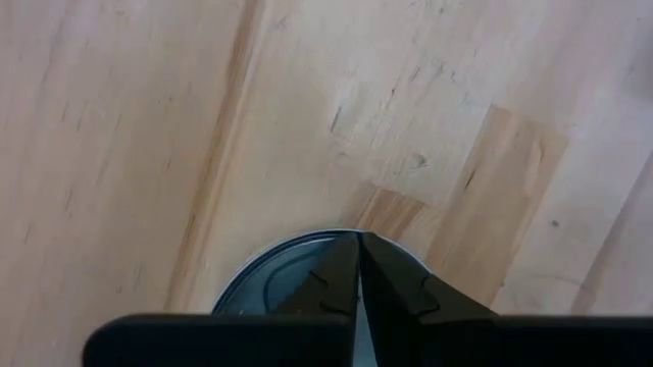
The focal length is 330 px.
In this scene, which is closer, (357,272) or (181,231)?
(357,272)

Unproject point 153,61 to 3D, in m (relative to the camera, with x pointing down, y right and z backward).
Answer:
(-0.043, -0.061, -0.113)

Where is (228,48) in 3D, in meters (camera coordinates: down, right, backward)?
(-0.049, -0.036, -0.116)

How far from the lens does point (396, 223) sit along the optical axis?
141 millimetres

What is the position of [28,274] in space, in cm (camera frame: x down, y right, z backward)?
(3.3, -11.3, -12.3)

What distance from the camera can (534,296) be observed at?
161 mm

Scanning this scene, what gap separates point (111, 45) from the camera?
11.0cm

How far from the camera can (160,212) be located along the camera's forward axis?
0.411 ft

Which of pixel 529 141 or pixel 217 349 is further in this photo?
pixel 529 141

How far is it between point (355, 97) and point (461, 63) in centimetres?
4.5

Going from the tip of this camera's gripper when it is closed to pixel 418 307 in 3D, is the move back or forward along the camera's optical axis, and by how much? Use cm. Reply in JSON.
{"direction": "back", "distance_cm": 4.9}

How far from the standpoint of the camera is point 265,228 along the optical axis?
133 millimetres

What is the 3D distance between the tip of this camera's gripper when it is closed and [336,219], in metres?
0.028

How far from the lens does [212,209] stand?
0.419ft

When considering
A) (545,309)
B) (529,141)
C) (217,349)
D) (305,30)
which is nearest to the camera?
(217,349)

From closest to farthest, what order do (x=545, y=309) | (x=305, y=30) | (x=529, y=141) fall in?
(x=305, y=30) → (x=529, y=141) → (x=545, y=309)

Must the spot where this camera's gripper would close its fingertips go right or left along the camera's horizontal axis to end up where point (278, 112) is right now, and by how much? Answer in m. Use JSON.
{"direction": "left", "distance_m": 0.029}

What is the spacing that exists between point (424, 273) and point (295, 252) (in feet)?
0.232

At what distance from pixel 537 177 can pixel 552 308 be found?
7.1 centimetres

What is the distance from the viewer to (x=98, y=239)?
12.4 centimetres

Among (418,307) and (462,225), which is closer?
(418,307)

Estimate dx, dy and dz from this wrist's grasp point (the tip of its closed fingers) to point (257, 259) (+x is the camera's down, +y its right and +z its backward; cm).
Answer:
(1.1, -3.9, -2.5)

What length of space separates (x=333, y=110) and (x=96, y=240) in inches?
4.02

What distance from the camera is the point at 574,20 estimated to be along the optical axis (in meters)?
0.133

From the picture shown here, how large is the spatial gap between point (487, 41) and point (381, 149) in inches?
2.34

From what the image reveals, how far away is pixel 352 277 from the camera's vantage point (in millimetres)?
72

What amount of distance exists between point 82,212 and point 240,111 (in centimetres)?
6.9
